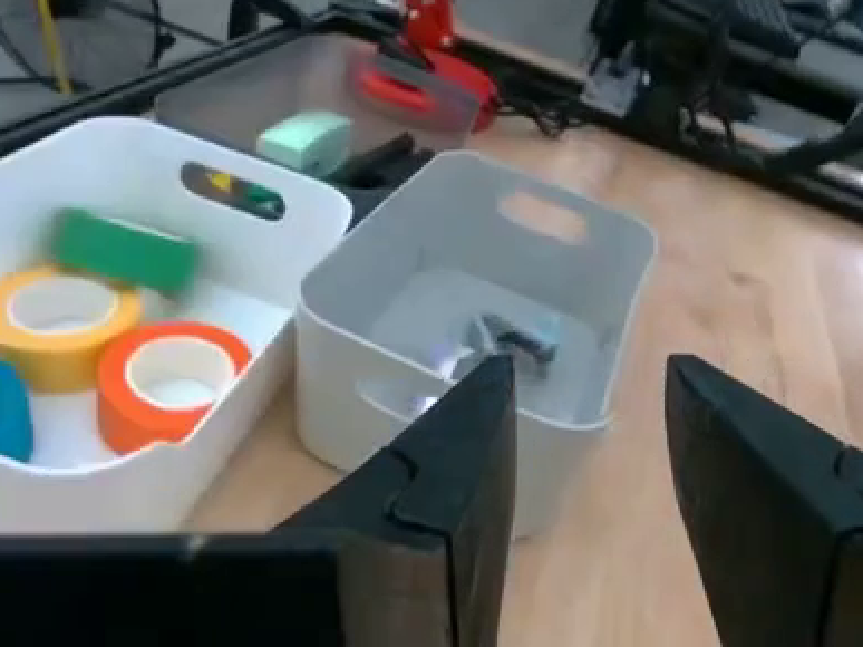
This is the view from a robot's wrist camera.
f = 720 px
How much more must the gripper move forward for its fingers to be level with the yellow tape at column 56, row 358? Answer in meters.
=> Around 0.163 meters to go.
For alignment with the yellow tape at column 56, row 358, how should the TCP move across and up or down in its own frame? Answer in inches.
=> Shift 7.9 inches to the left and 3.3 inches down.
